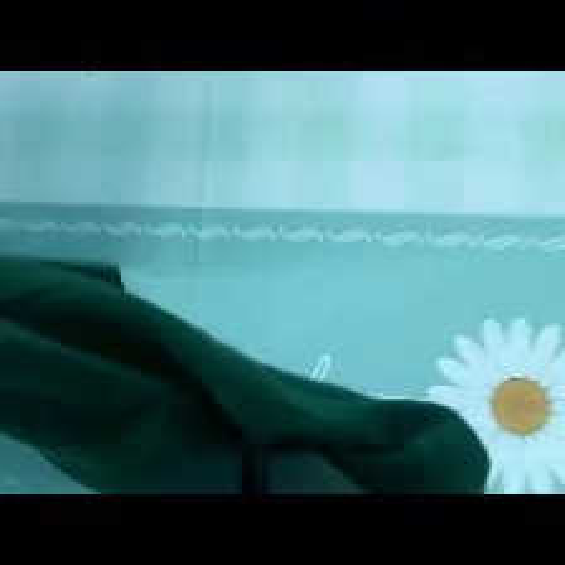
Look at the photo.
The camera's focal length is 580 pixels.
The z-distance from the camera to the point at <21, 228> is 475 millimeters.
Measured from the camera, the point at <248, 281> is 438 millimeters away.
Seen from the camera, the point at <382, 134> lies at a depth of 434 millimeters.
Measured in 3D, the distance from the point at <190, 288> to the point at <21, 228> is 153 millimeters.
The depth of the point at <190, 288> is 446 millimeters.
